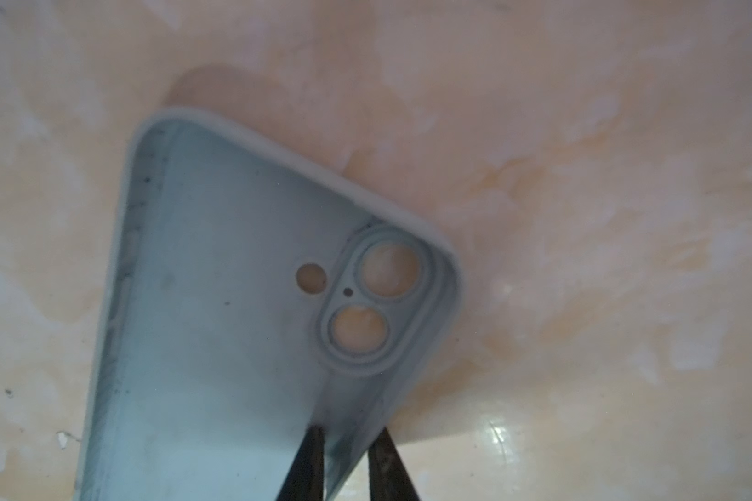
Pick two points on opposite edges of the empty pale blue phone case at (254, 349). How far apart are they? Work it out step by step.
Actual span ~ 8.8 cm
Opposite edges: (100, 325), (417, 375)
Span in pixels = sqrt((417 - 100)**2 + (375 - 325)**2) = 321 px
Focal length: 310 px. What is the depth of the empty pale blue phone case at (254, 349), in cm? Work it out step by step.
Depth = focal length * actual span / span in pixels = 310 * 8.8 / 321 = 8.5 cm
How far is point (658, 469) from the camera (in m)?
0.10
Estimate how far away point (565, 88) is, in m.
0.06
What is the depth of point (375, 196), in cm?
7.0
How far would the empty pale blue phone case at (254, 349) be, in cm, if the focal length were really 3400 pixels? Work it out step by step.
Depth = focal length * actual span / span in pixels = 3400 * 8.8 / 321 = 93.2 cm
